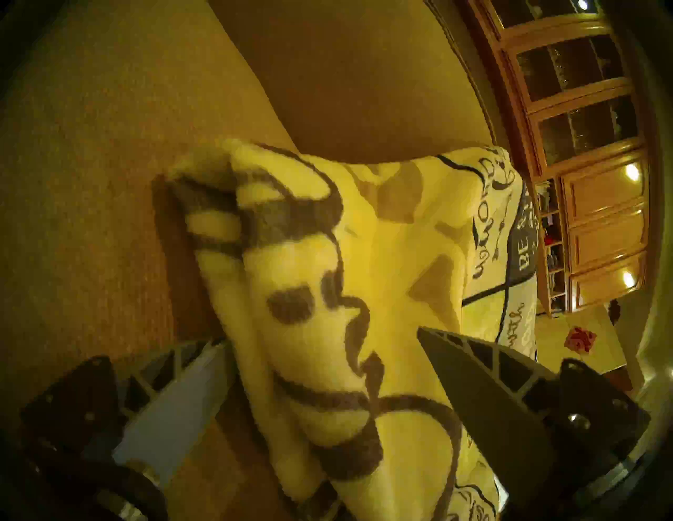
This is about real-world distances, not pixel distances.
The direct distance between the spot at <300, 374> and the spot at <192, 433> works out to 4cm.
The spot at <529, 307> lies at roughly 46cm from the camera.
From the viewpoint of this photo, the spot at <312, 183> is 11cm away.
In the real scene, the spot at <529, 307> and the spot at <264, 397> are separated by 54cm, point to point.
The estimated depth of the spot at <264, 397> from the camera is 10cm.
The spot at <300, 374> appears at a camera distance of 9cm.
From the look of it, the spot at <352, 416> is 9cm from the camera.
